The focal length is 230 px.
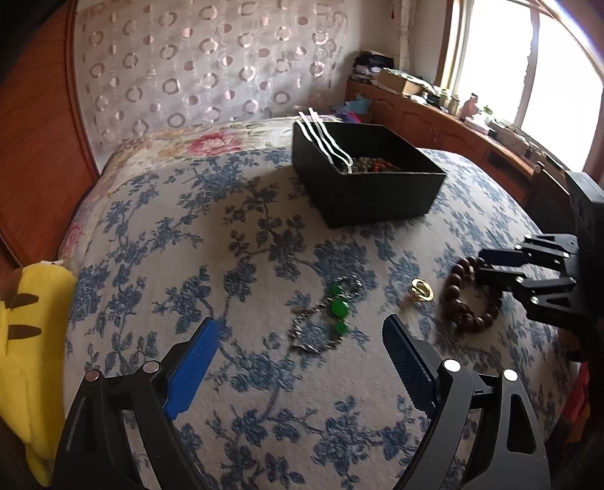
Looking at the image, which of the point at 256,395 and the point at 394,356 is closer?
the point at 394,356

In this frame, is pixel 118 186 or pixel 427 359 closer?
pixel 427 359

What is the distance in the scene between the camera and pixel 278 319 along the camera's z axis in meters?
0.15

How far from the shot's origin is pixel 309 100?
5.852ft

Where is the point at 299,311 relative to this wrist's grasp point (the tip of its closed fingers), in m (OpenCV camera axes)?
(-0.002, 0.002, 0.022)

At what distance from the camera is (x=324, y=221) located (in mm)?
211

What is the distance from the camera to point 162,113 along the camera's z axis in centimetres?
138.7

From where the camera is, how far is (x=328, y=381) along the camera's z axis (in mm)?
123

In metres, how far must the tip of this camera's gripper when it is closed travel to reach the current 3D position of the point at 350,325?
0.04

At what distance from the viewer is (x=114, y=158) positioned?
0.82 m

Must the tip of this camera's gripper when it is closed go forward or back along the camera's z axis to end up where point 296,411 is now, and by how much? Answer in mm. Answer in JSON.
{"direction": "back", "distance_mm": 20}

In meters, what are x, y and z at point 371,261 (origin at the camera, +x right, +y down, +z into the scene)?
(0.057, 0.004, 0.185)

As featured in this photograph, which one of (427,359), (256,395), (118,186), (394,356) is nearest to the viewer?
(427,359)

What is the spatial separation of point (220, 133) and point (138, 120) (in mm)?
1079

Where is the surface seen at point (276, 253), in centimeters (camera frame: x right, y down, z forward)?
(-2.0, -0.2, 18.4)

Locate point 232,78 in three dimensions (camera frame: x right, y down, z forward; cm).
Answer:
(-57.1, -146.1, 143.4)

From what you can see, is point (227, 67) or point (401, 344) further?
point (227, 67)

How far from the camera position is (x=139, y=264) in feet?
0.54

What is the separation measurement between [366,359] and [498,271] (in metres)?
0.15

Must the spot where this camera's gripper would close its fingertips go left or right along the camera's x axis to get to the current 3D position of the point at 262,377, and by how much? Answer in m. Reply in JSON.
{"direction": "left", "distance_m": 0.023}

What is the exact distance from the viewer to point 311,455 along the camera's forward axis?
0.09 meters

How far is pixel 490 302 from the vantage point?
0.16 meters

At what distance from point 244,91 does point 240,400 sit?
212.2cm

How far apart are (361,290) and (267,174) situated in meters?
0.17

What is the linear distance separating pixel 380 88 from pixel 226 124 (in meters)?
1.29

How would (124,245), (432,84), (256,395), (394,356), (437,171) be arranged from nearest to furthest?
(394,356), (256,395), (124,245), (437,171), (432,84)

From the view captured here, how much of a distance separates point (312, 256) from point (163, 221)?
0.497ft
